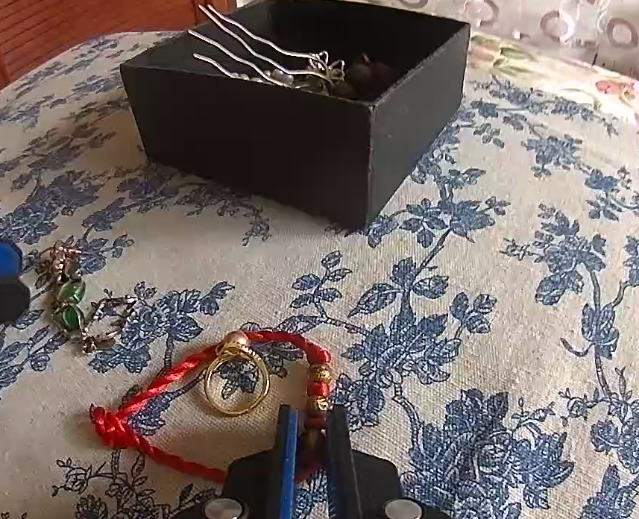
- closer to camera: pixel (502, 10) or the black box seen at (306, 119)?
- the black box seen at (306, 119)
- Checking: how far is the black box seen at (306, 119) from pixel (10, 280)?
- approximately 115 millimetres
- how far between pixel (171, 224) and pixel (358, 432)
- approximately 120 millimetres
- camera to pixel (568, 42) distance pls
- approximately 1617 millimetres
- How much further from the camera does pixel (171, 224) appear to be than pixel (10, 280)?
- approximately 65 millimetres
